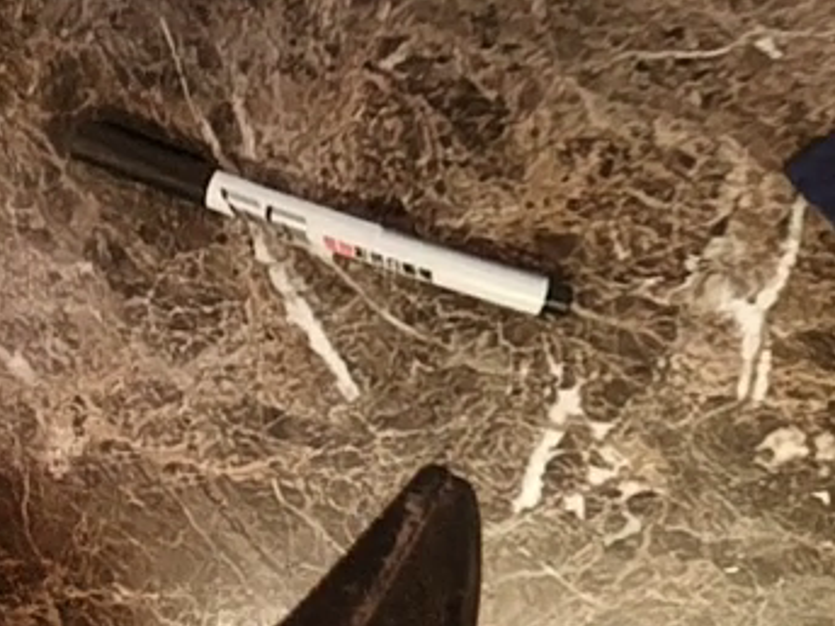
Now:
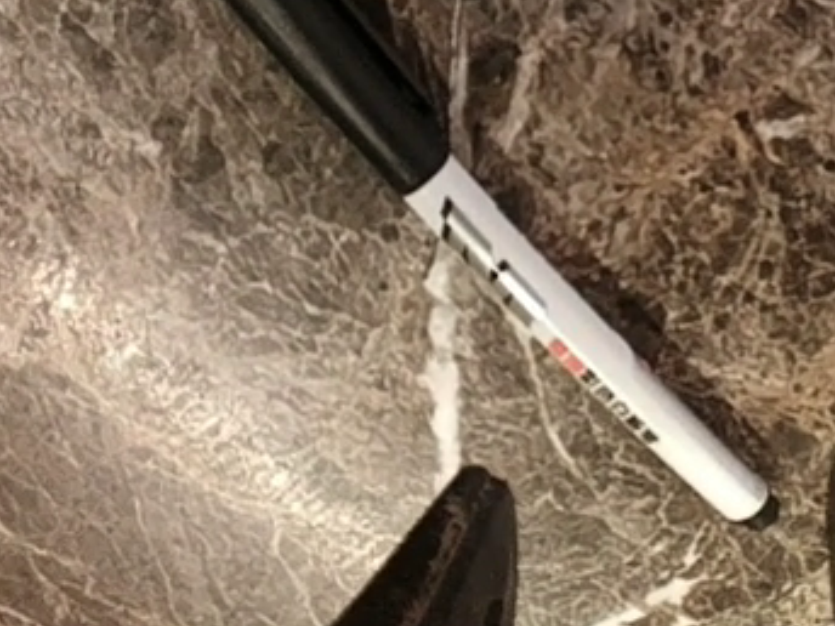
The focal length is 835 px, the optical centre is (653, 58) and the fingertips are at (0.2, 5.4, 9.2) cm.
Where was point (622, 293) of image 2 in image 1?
[366, 201]
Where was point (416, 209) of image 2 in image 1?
[215, 207]
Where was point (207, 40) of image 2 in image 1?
[86, 192]
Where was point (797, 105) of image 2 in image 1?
[396, 40]
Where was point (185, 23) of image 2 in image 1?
[73, 190]
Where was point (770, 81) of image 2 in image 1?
[371, 37]
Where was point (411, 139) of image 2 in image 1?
[191, 171]
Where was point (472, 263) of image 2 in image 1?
[262, 223]
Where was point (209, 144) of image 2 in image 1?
[113, 246]
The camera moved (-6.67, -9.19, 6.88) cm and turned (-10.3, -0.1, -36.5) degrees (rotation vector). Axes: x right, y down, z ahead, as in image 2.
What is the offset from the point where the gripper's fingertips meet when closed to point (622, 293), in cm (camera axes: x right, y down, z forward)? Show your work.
Match in image 1: (366, 201)
Lens distortion: noticeable, but triangulation still works here
With the camera's turn undone = (366, 201) rotated by (10.3, 0.1, 36.5) degrees = (384, -139)
Disparity in y = -139 - 293 = -432 px
Pixels from centre = -139 - 58 = -197 px
Depth = (focal length * move down - pixels from centre * move ahead) / disparity = (835 * (-9.19) - (-197) * 6.88) / (-432) = (-7673.65 - (-1355.36)) / (-432) = -6318.29 / (-432) = 14.6 cm
Right of the camera = (x - centre x) * depth / focal length = (622 - 653) * 14.6 / 835 = -0.5 cm
Down from the camera = (y - centre y) * depth / focal length = (293 - 58) * 14.6 / 835 = 4.1 cm
Offset = (right, down, depth) - fingertips = (-0.5, 4.1, 14.6) - (0.2, 5.4, 9.2) = (-0.7, -1.3, 5.4) cm
Between the fingers? no
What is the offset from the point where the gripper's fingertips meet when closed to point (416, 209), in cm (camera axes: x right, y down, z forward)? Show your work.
Match in image 1: (215, 207)
Lens distortion: noticeable, but triangulation still works here
With the camera's turn undone = (215, 207) rotated by (10.3, 0.1, 36.5) degrees = (255, -226)
Disparity in y = -226 - 209 = -435 px
Pixels from centre = -226 - 58 = -284 px
Depth = (focal length * move down - pixels from centre * move ahead) / disparity = (835 * (-9.19) - (-284) * 6.88) / (-435) = (-7673.65 - (-1953.92)) / (-435) = -5719.73 / (-435) = 13.1 cm
Right of the camera ~ -3.9 cm
Down from the camera ~ 2.5 cm
Offset = (right, down, depth) - fingertips = (-3.9, 2.5, 13.1) - (0.2, 5.4, 9.2) = (-4.1, -2.9, 3.9) cm
Between the fingers? no
